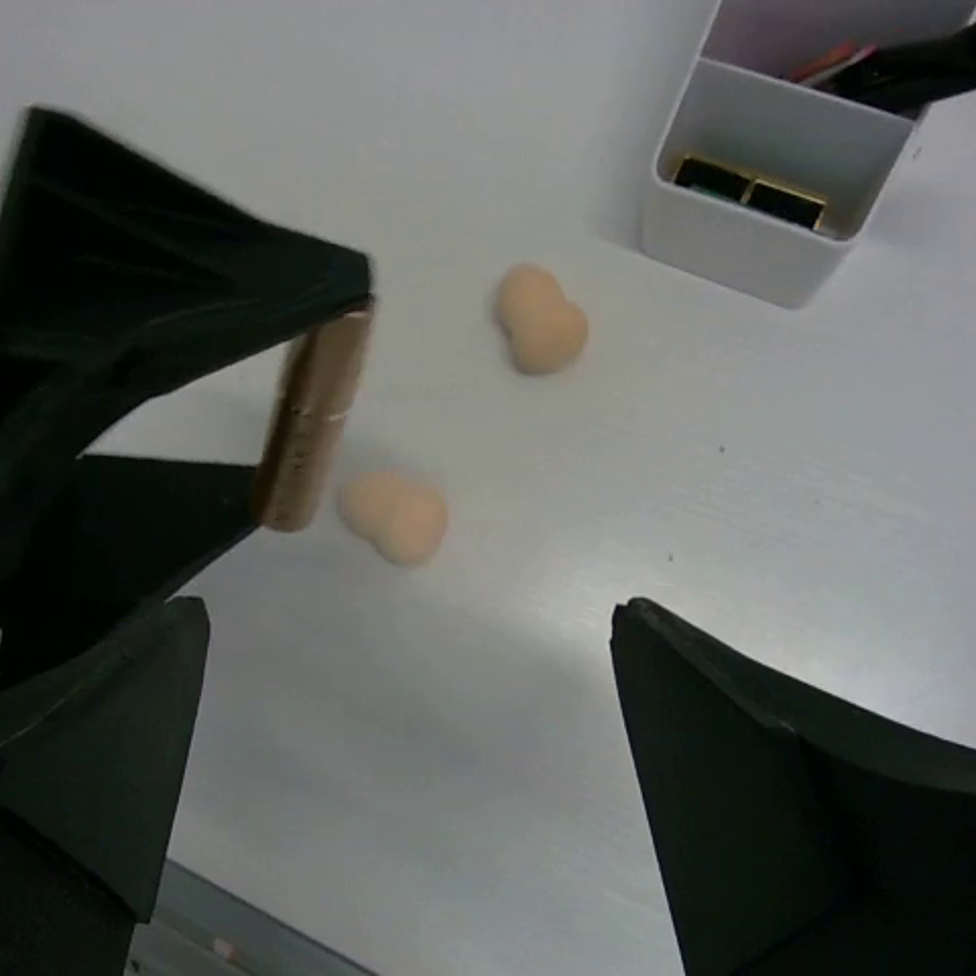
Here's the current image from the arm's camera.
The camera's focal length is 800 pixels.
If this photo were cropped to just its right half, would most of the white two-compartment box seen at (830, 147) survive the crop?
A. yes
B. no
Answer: A. yes
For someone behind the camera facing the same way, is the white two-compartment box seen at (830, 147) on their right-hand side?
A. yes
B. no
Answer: A. yes
